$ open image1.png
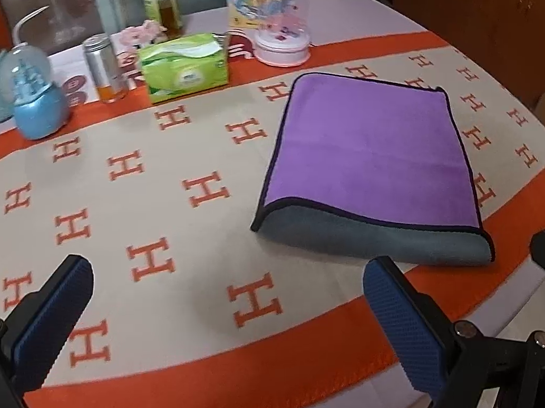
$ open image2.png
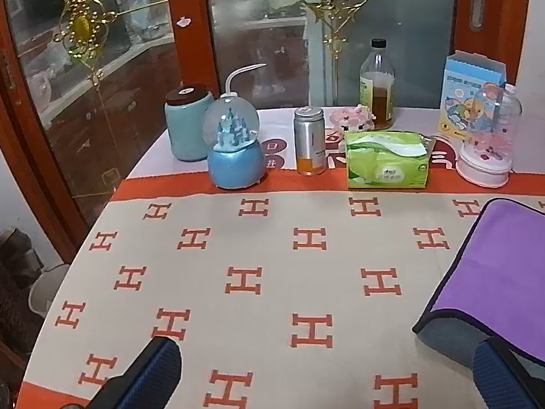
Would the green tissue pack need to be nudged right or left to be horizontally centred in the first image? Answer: right
